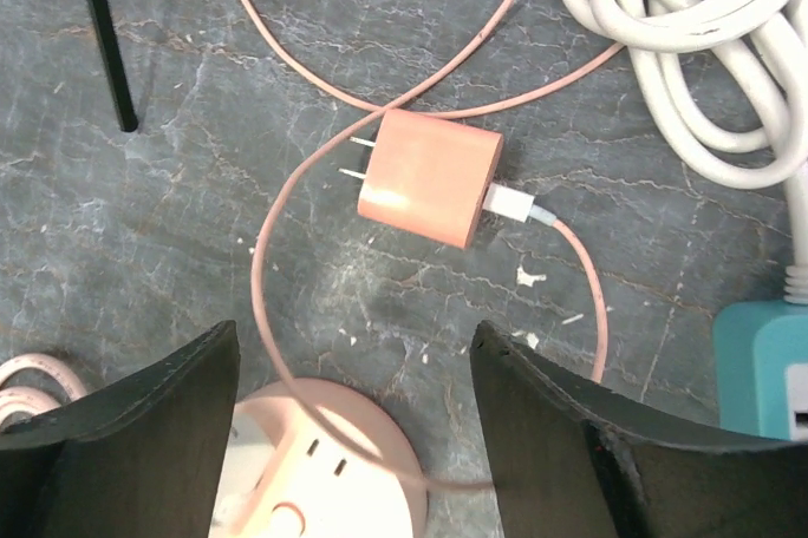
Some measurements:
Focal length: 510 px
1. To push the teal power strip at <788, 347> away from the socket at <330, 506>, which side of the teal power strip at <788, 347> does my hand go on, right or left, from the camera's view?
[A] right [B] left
B
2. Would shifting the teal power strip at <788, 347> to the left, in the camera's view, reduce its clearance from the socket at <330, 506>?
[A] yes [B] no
A
